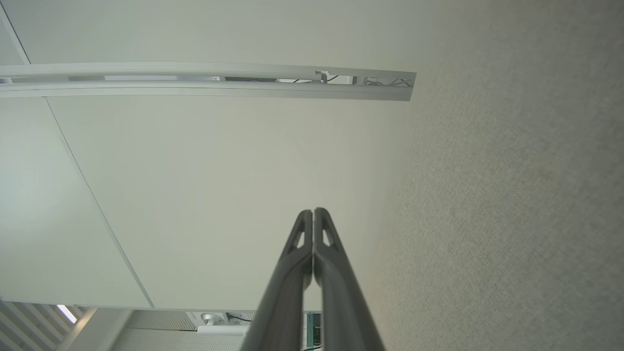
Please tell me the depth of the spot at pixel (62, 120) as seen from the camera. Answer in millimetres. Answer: 698 millimetres.
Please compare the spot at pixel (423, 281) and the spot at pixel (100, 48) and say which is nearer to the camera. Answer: The spot at pixel (423, 281).
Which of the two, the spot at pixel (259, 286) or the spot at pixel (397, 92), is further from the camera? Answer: The spot at pixel (259, 286).
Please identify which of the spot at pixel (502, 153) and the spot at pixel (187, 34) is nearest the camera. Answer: The spot at pixel (502, 153).
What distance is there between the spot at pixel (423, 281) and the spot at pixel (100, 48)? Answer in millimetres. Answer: 895 millimetres.
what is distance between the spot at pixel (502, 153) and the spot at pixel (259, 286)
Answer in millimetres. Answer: 1061 millimetres.
